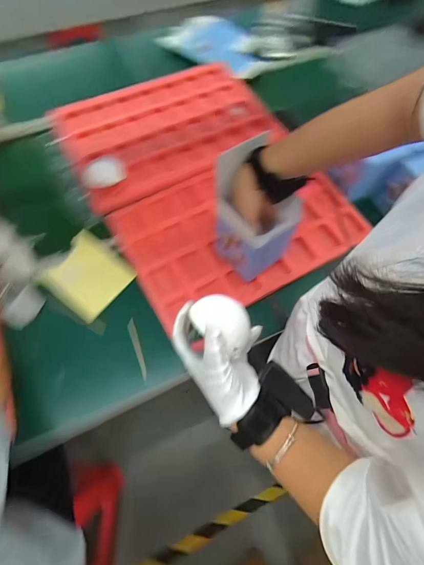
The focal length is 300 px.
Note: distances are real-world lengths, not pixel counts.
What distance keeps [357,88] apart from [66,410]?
1472 millimetres

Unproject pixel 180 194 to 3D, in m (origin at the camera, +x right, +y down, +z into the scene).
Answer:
(-0.071, -0.198, 0.687)

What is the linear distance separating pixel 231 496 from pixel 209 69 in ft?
4.578

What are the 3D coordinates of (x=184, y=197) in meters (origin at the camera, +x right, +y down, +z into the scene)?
(-0.063, -0.192, 0.688)

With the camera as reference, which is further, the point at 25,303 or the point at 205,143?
the point at 205,143

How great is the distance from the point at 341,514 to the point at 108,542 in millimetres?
998

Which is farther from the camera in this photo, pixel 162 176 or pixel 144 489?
pixel 144 489

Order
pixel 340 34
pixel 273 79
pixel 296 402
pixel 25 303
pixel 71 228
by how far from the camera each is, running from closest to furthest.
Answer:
pixel 296 402 < pixel 25 303 < pixel 71 228 < pixel 273 79 < pixel 340 34

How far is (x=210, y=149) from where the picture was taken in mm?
752

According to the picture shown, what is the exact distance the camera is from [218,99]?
2.669ft

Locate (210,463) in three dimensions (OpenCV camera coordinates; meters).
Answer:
(-0.006, 0.657, 1.101)

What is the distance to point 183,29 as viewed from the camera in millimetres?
955

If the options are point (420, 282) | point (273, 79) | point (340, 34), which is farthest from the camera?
point (340, 34)

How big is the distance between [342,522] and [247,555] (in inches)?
40.90

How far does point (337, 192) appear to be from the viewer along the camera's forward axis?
0.709m

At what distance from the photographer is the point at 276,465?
0.318m

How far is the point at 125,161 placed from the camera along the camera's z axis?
2.334 feet

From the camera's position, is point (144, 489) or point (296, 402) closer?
point (296, 402)

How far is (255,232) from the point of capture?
525 mm

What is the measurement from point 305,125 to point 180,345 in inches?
12.92

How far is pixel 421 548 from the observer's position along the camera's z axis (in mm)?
164

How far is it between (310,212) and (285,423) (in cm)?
49.3

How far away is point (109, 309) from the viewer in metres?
0.604
